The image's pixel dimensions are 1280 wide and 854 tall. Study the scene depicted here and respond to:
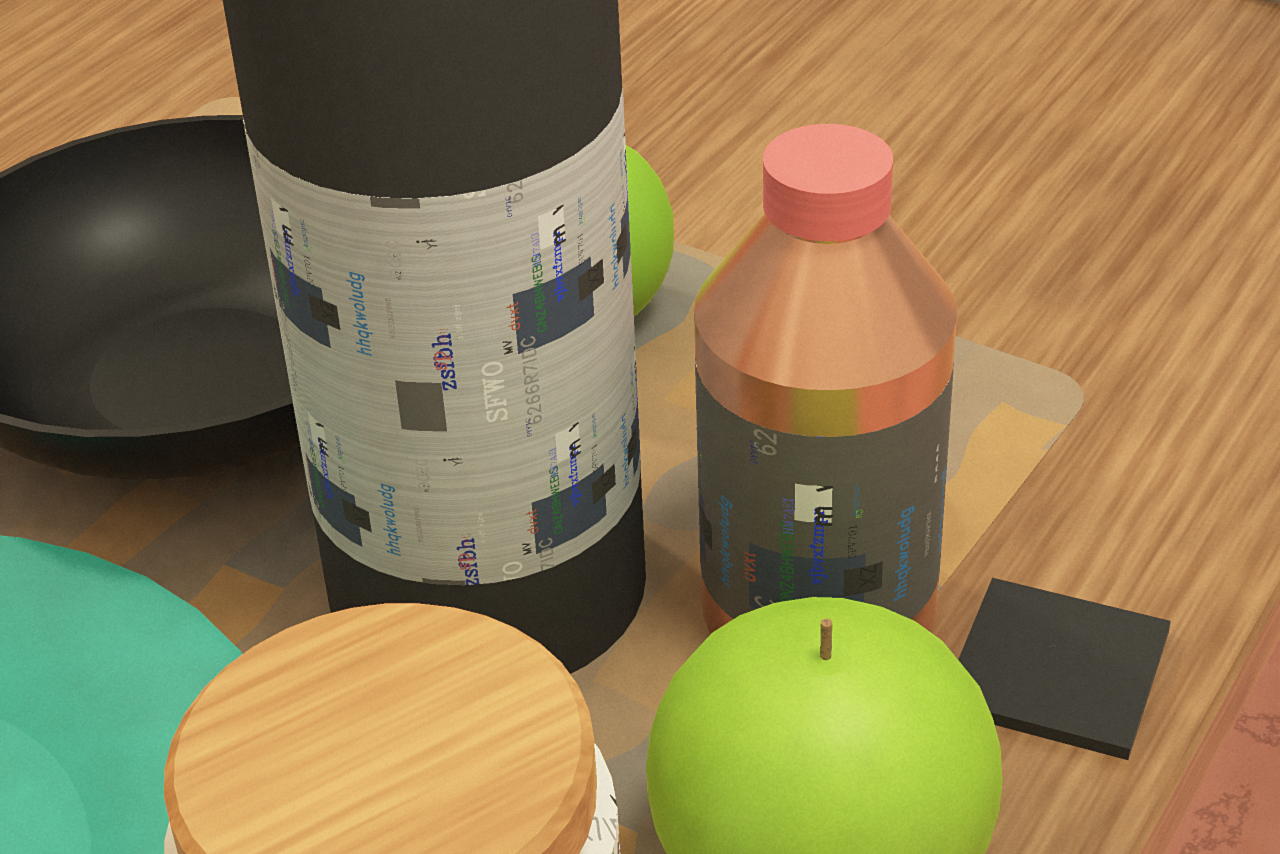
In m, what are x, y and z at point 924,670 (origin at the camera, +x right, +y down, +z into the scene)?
(0.062, 0.053, 0.475)

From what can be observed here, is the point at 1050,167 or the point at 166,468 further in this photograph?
the point at 1050,167

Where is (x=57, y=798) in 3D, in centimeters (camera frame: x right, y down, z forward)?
(-14.5, 9.3, 54.2)

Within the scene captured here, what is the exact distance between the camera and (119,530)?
2.054 ft

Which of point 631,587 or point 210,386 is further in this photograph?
point 210,386

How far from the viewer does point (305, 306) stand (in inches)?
19.92

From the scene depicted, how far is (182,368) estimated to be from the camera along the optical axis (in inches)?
26.69

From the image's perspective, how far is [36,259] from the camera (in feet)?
2.289

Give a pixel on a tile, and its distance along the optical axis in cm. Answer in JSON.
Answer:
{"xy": [1064, 666], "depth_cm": 56.5}

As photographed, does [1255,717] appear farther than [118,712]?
Yes

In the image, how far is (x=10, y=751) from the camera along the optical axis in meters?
0.555

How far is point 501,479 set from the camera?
525 mm

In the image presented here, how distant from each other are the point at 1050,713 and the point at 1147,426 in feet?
0.417

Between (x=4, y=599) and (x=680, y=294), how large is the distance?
237mm

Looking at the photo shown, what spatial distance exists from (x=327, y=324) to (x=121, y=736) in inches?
5.00

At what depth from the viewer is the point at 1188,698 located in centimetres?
56.0

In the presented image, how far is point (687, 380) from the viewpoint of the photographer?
670 millimetres

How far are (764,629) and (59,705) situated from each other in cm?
19.6
